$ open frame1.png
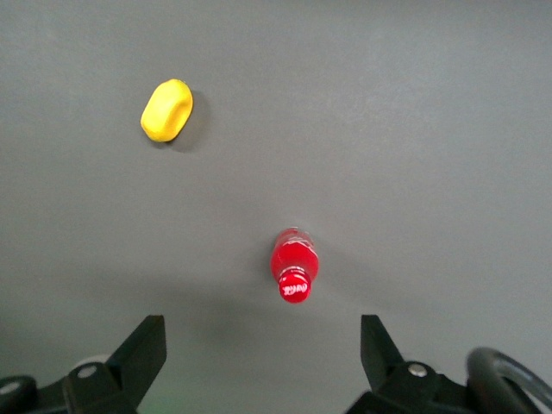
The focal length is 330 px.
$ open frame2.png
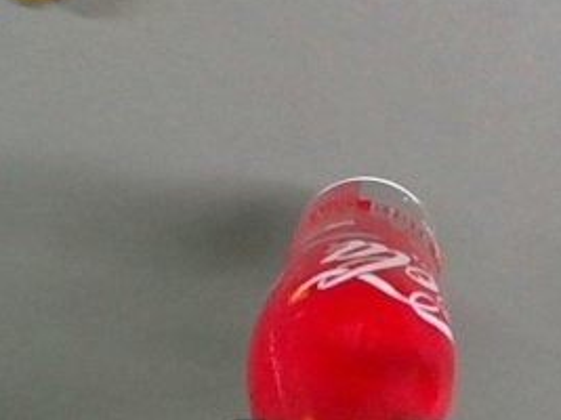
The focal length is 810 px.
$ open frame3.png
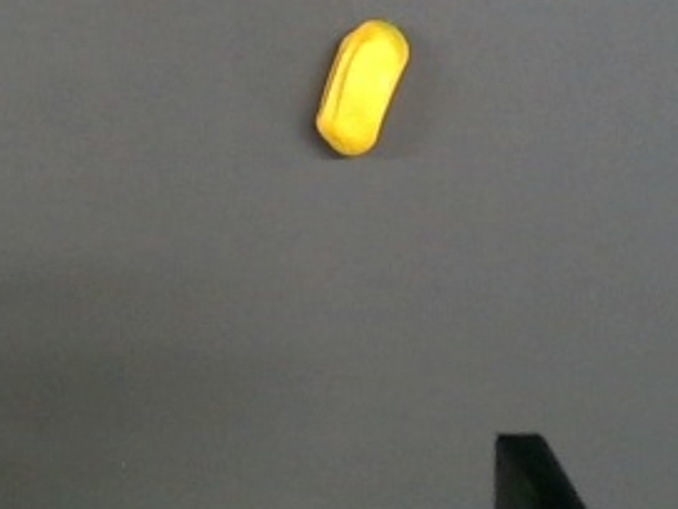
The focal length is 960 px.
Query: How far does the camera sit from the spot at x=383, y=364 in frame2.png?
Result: ~6.0 in
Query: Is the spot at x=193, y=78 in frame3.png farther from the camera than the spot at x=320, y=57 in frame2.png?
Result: yes
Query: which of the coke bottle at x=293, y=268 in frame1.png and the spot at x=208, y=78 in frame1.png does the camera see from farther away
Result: the spot at x=208, y=78 in frame1.png
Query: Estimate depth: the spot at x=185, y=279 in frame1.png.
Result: ~18.4 in
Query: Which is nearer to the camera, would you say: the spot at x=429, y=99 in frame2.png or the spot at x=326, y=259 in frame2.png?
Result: the spot at x=326, y=259 in frame2.png
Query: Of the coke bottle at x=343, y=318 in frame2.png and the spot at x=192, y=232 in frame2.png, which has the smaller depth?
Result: the coke bottle at x=343, y=318 in frame2.png
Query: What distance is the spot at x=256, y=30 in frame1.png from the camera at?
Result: ~17.4 in
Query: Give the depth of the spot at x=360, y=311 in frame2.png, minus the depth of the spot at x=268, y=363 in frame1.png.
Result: -12.4 in
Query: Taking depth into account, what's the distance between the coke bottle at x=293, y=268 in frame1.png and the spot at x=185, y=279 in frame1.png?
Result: ~9.4 in
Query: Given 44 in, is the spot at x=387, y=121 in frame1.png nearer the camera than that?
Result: yes
